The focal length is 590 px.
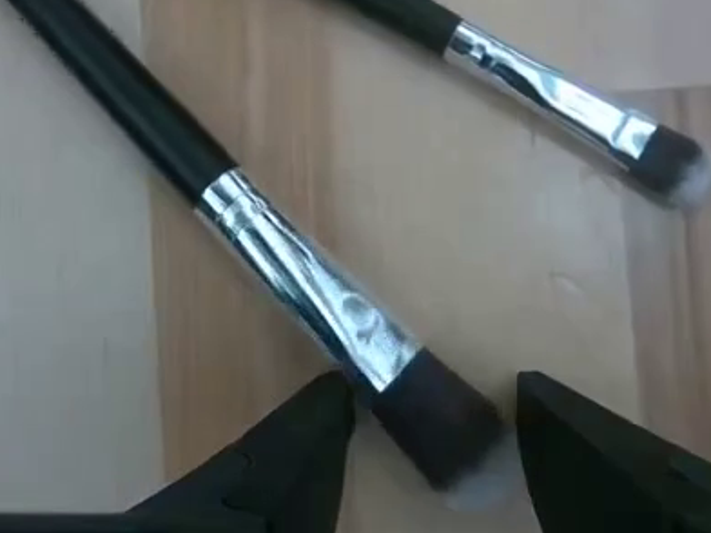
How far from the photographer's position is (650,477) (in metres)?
0.063

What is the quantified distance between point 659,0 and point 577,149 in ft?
0.104

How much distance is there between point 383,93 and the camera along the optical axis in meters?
0.109

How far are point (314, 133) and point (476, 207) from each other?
33mm

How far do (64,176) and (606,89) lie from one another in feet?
0.334

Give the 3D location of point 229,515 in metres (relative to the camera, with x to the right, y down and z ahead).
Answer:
(-0.012, 0.024, 0.056)

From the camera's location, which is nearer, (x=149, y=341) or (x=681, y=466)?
(x=681, y=466)

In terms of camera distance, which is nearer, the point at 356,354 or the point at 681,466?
the point at 681,466

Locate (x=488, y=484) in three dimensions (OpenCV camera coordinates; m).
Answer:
(0.024, 0.039, 0.101)

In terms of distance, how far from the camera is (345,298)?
0.099 meters

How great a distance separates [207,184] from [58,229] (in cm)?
3.3

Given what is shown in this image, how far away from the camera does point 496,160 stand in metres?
0.107

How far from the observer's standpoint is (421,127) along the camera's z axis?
108 mm

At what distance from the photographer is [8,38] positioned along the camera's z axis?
11.5 centimetres

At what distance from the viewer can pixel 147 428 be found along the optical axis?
10.7cm

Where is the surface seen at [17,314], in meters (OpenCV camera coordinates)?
(-0.063, 0.009, 0.111)

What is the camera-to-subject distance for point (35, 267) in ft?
0.365

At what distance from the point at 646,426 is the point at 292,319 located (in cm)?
6.6

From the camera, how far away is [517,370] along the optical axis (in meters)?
0.103
